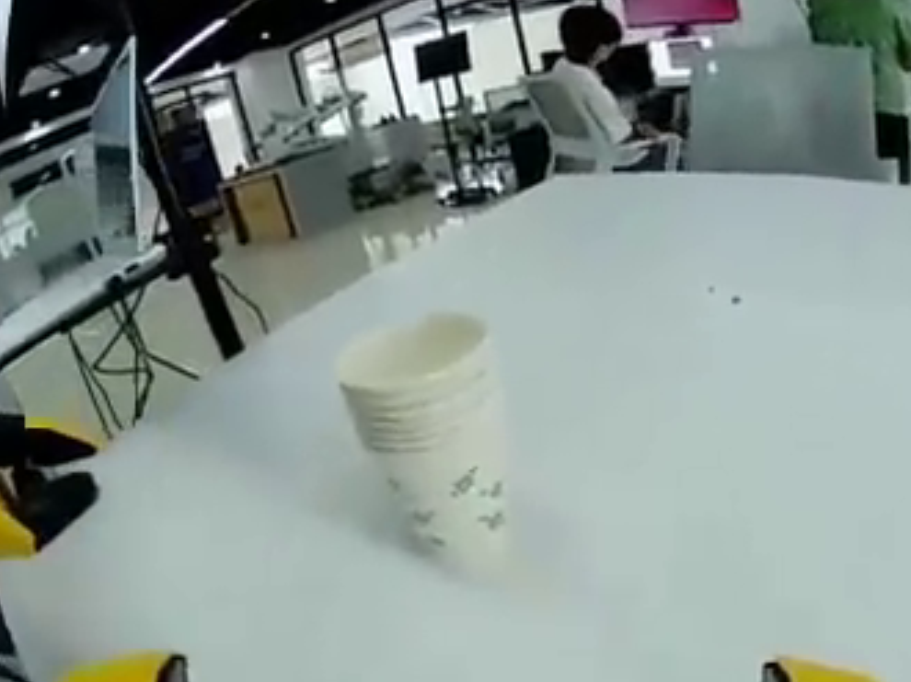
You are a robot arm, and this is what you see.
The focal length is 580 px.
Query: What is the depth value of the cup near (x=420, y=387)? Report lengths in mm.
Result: 241
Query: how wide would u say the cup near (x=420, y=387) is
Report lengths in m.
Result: 0.06
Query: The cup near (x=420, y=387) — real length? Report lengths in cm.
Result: 13
